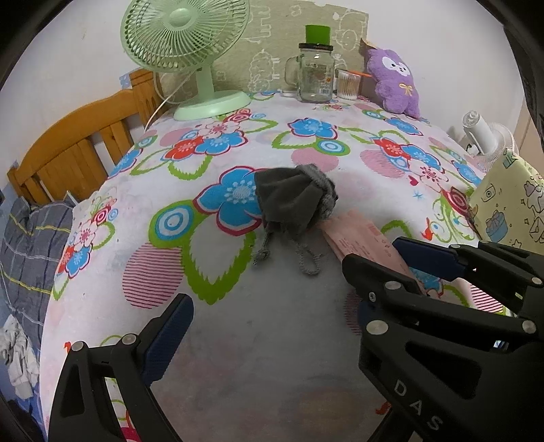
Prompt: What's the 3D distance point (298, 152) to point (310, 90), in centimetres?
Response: approx 24.1 cm

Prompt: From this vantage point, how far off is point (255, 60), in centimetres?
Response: It's roughly 38.4 cm from the lens.

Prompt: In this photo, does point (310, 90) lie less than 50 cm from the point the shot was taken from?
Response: Yep.

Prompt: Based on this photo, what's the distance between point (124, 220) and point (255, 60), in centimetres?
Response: Approximately 49.0 cm.

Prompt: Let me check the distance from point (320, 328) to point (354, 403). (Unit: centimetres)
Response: Somewhere around 5.2 cm.

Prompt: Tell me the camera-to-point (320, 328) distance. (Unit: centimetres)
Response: The depth is 11.2 cm.

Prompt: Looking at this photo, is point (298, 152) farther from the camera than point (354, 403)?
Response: Yep.

